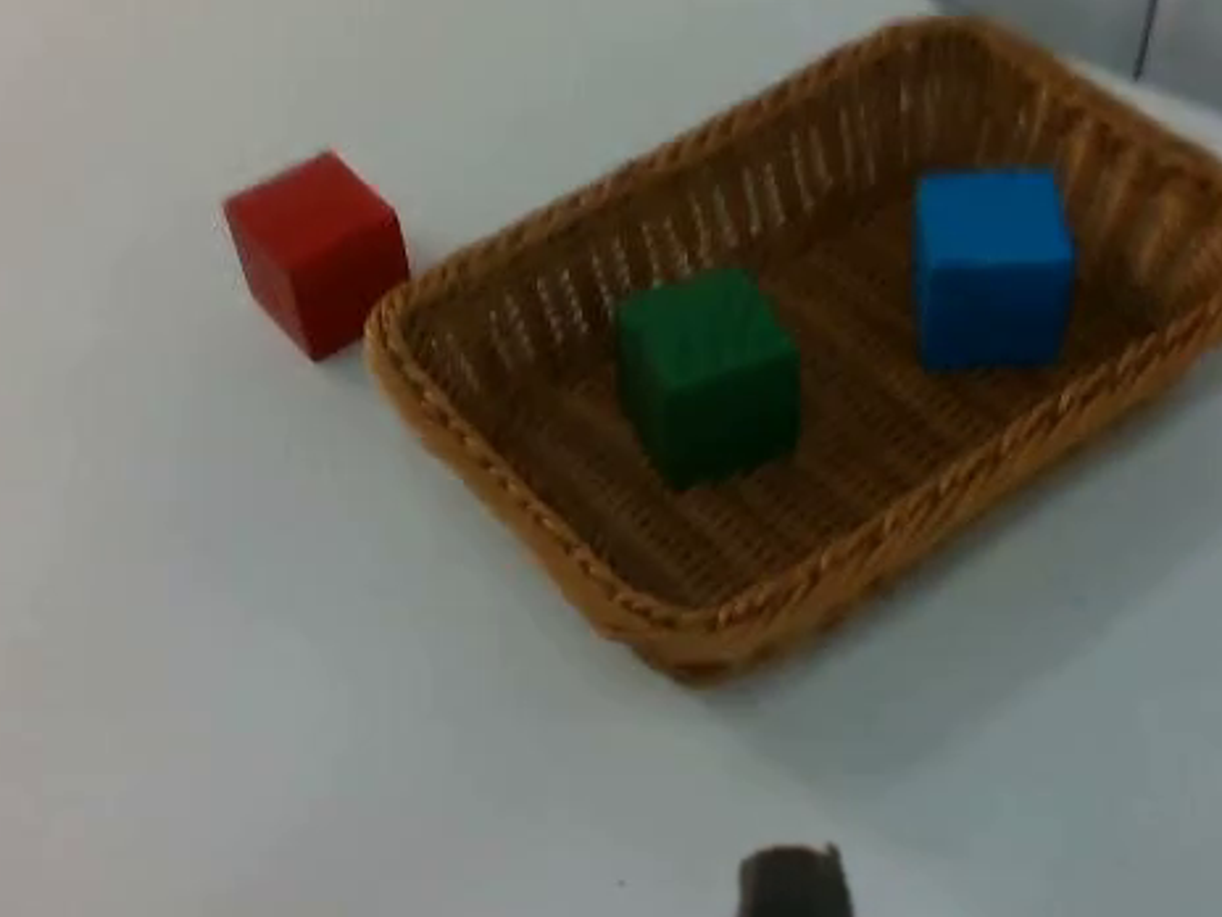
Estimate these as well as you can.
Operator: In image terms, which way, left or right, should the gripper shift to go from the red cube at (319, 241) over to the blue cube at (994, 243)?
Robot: right
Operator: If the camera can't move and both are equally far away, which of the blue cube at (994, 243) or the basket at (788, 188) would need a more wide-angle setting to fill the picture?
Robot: the basket
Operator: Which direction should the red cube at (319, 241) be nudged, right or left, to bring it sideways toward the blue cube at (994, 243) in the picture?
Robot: right
